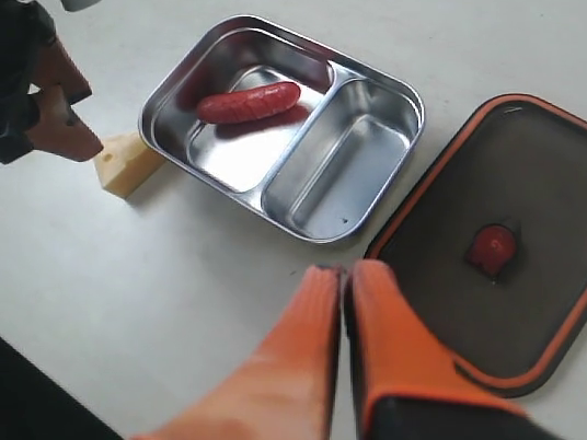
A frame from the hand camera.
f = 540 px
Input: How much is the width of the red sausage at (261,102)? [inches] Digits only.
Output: 1.1
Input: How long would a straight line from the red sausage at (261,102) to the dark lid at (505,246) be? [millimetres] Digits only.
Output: 241
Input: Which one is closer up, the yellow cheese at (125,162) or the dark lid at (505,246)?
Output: dark lid
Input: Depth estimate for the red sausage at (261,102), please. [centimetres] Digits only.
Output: 48.3
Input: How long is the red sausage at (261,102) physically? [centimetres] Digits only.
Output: 9.7
